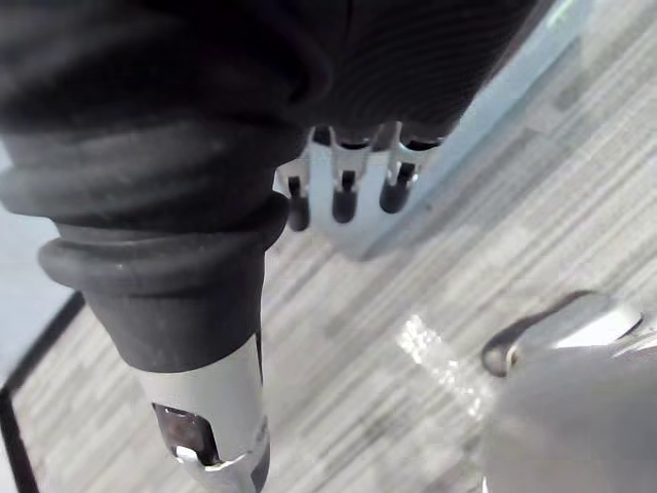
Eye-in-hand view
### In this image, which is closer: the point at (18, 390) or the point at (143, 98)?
point at (143, 98)

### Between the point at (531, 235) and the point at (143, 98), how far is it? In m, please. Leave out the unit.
0.575

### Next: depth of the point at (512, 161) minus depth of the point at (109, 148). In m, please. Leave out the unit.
0.477

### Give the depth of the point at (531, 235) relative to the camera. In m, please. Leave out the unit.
0.489

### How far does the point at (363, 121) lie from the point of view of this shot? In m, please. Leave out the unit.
0.063

